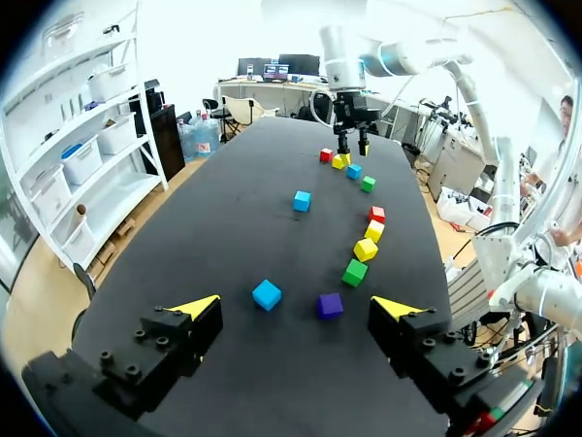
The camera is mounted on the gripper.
Operator: the depth at the blue cube at pixel (266, 294)? I need it in mm.
Robot: 277
Operator: Find the depth of the spot at pixel (371, 220). I need it in mm.
Robot: 397
Operator: I need to know: is the spot at pixel (203, 108) over 1000 mm from the camera? Yes or no?
Robot: yes
Operator: The spot at pixel (320, 266) or the spot at pixel (222, 112), which one's closer?
Robot: spot at pixel (320, 266)
Operator: For the spot at pixel (131, 204) and the spot at pixel (251, 183), how much farther from the camera is the first? I need it in mm.
Robot: 767
Operator: Estimate how far the blue cube at pixel (266, 294) lies from the spot at pixel (251, 183) in the physical scene. I need it in mm.
Robot: 317
Operator: Along the viewing direction, how far away is the spot at pixel (172, 165)? I need it in mm.
Robot: 1761
